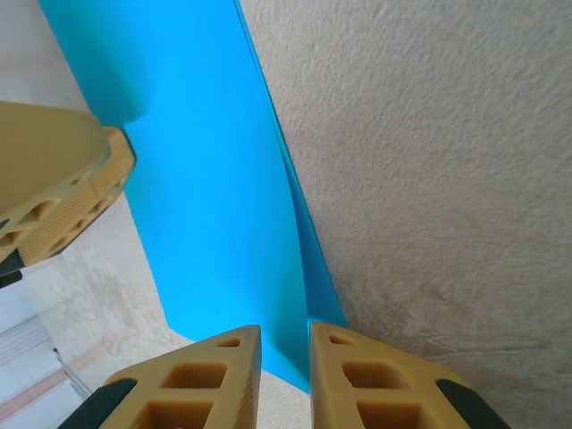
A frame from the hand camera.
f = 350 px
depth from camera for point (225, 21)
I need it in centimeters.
8.1 centimeters.
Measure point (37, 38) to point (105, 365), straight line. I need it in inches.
12.3 inches.
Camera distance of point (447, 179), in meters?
0.063 meters.
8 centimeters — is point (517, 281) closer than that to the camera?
Yes.
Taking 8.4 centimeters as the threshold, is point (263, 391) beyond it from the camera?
Yes.
